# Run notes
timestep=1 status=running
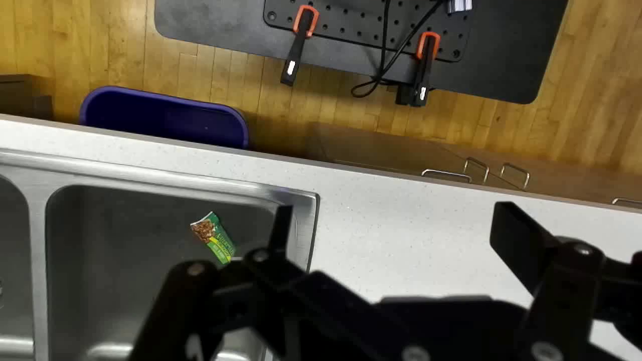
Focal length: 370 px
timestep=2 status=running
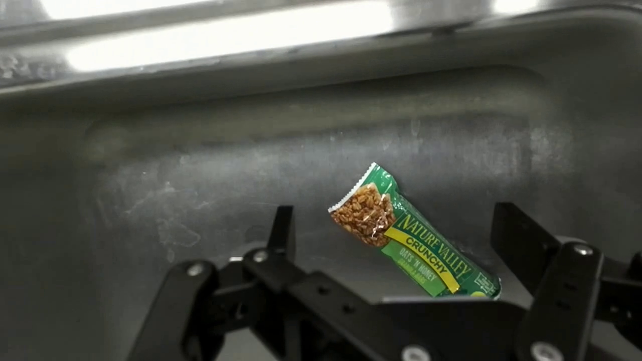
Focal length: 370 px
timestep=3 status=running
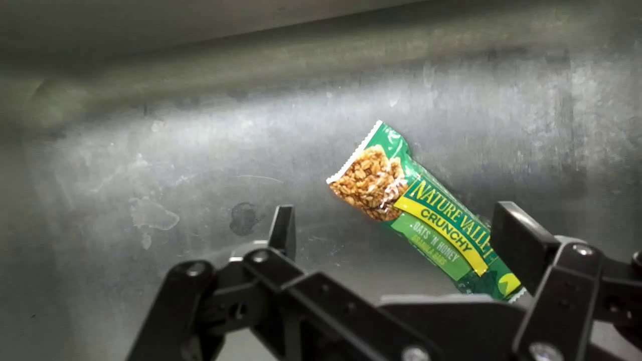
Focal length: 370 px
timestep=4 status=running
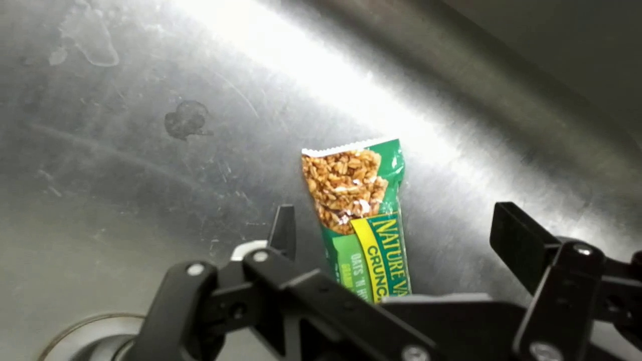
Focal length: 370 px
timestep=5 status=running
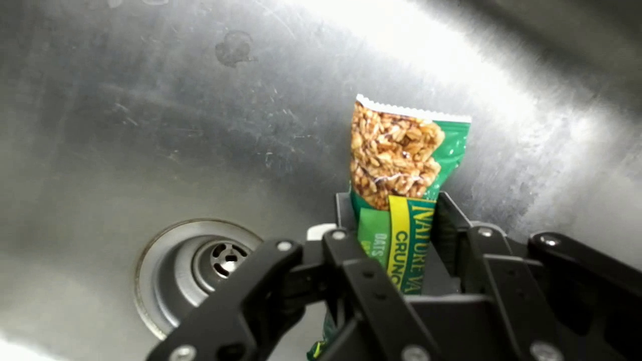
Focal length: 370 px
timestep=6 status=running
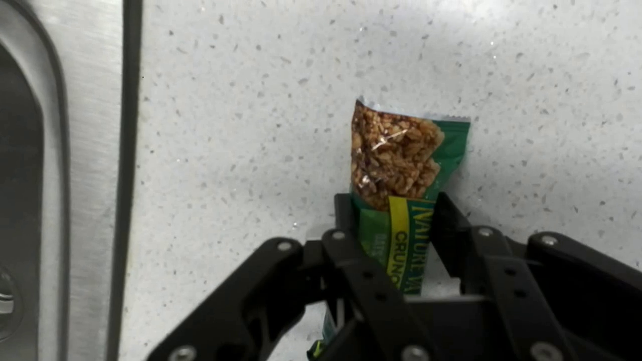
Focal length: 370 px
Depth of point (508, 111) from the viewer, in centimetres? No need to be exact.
The distance between the lens and point (508, 111) is 17 centimetres.
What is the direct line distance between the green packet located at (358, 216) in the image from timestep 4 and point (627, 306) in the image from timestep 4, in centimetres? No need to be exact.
The vector from the green packet located at (358, 216) in the image from timestep 4 to point (627, 306) in the image from timestep 4 has a length of 11 centimetres.
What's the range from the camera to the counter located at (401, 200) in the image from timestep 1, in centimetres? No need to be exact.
Along the camera's viewing axis, the counter located at (401, 200) in the image from timestep 1 is 60 centimetres out.
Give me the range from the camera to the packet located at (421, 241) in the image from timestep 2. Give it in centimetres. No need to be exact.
Seen from the camera, the packet located at (421, 241) in the image from timestep 2 lies at a depth of 26 centimetres.
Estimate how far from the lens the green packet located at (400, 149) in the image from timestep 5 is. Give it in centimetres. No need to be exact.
The distance from the camera to the green packet located at (400, 149) in the image from timestep 5 is 15 centimetres.
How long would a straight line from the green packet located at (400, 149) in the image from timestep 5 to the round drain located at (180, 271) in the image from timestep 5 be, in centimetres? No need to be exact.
Between the green packet located at (400, 149) in the image from timestep 5 and the round drain located at (180, 271) in the image from timestep 5, the distance is 24 centimetres.
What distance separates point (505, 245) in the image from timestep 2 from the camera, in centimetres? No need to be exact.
The z-distance from the camera to point (505, 245) in the image from timestep 2 is 15 centimetres.
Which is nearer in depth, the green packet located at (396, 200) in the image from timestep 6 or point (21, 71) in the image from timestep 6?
For the green packet located at (396, 200) in the image from timestep 6 versus point (21, 71) in the image from timestep 6, closer to the camera is the green packet located at (396, 200) in the image from timestep 6.
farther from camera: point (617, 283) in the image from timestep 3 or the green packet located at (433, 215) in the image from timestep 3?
Looking at point (617, 283) in the image from timestep 3 and the green packet located at (433, 215) in the image from timestep 3, the one further back is the green packet located at (433, 215) in the image from timestep 3.
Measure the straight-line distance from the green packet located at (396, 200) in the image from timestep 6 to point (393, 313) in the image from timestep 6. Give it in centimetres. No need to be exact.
The distance separating the green packet located at (396, 200) in the image from timestep 6 and point (393, 313) in the image from timestep 6 is roughly 7 centimetres.
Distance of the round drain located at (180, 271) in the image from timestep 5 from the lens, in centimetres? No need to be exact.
The z-distance from the camera to the round drain located at (180, 271) in the image from timestep 5 is 31 centimetres.
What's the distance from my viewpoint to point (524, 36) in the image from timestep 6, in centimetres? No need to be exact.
The depth of point (524, 36) in the image from timestep 6 is 16 centimetres.
